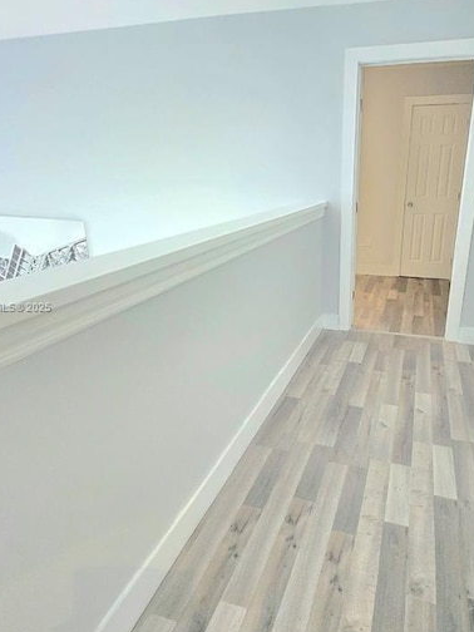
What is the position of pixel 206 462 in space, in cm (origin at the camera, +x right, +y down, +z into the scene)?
(-11, 59, 168)

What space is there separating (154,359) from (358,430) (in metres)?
1.26

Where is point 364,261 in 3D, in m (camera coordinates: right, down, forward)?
(1.64, -0.69, 4.92)

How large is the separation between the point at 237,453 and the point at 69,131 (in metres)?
3.16

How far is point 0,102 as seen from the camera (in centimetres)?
379

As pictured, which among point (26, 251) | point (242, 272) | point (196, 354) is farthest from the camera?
point (26, 251)

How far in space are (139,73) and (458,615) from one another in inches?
147

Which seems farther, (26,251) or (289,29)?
(26,251)

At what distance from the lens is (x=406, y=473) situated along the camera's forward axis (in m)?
1.74

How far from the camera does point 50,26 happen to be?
3.21 meters

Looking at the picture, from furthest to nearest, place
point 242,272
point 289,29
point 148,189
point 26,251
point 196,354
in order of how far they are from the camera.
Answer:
1. point 26,251
2. point 148,189
3. point 289,29
4. point 242,272
5. point 196,354

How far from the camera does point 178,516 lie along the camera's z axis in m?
1.50

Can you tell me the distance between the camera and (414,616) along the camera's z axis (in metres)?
1.19

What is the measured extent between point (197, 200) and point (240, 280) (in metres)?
1.82

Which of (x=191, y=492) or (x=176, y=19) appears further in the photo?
(x=176, y=19)

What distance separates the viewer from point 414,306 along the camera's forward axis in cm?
376

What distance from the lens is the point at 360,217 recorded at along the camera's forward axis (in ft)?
15.7

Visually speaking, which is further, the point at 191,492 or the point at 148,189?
the point at 148,189

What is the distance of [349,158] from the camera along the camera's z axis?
2768 millimetres

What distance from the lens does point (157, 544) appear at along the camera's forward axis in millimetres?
1397

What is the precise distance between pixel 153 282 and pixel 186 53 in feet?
8.51

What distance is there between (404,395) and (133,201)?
2734 millimetres

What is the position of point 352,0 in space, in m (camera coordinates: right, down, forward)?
(0.75, -2.01, 2.46)
